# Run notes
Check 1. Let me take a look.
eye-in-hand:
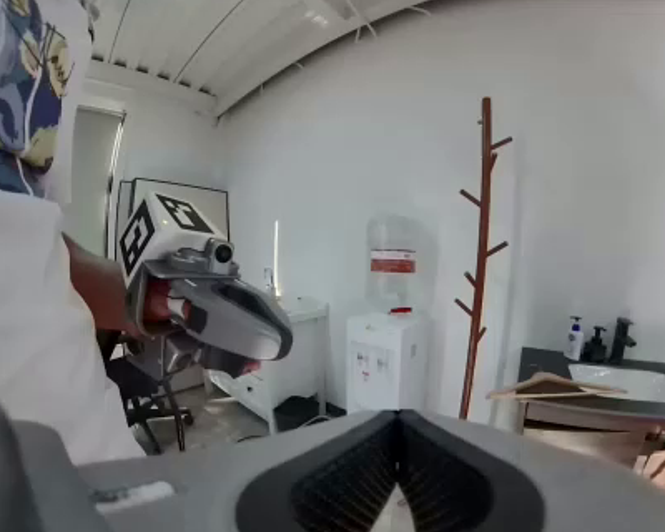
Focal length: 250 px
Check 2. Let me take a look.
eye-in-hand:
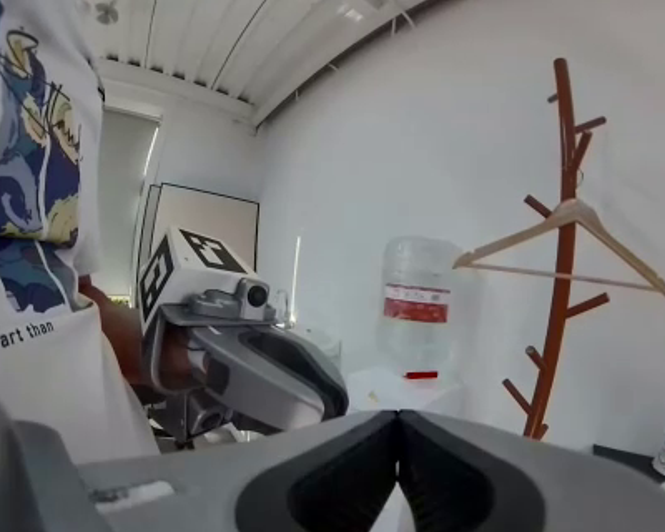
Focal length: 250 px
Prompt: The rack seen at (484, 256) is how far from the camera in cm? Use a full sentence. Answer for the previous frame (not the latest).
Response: The distance from the camera to the rack seen at (484, 256) is 73.6 cm.

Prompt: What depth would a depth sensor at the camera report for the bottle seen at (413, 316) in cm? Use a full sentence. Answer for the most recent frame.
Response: Seen from the camera, the bottle seen at (413, 316) lies at a depth of 69.0 cm.

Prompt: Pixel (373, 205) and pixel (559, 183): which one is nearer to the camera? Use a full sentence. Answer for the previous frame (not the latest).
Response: Looking at pixel (373, 205) and pixel (559, 183), what sits nearer the lens is pixel (559, 183).

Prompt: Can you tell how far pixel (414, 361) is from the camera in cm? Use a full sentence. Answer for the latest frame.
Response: Pixel (414, 361) lies at roughly 70.4 cm from the camera.

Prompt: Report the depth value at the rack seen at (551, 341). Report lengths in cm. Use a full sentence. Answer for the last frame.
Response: The rack seen at (551, 341) is at a depth of 33.7 cm.

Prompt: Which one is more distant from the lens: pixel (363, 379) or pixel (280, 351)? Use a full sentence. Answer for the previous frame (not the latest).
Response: Of pixel (363, 379) and pixel (280, 351), the camera is farther from pixel (363, 379).

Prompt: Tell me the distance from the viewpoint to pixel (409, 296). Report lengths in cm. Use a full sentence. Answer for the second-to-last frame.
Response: Seen from the camera, pixel (409, 296) lies at a depth of 110.7 cm.

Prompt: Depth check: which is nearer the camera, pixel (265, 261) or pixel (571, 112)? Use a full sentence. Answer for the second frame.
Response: Between pixel (571, 112) and pixel (265, 261), the nearer to the camera turns out to be pixel (571, 112).

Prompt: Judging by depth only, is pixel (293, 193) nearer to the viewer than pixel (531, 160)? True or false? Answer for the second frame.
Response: false

